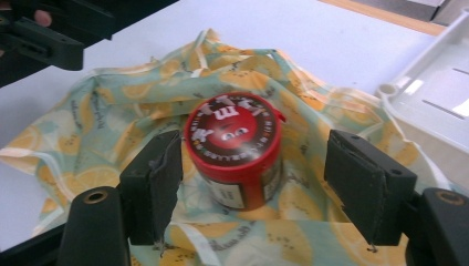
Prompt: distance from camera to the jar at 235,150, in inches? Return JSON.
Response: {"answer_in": 5.7}

